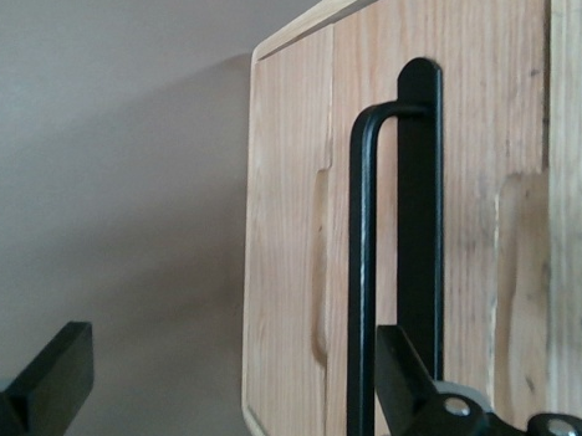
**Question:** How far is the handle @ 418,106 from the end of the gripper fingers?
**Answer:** 4.3in in a straight line.

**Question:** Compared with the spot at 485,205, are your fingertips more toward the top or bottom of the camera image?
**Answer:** The fingertips are closer to the bottom edge than the spot at 485,205.

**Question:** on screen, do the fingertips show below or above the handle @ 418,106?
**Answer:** The fingertips appear below the handle @ 418,106 in the picture.

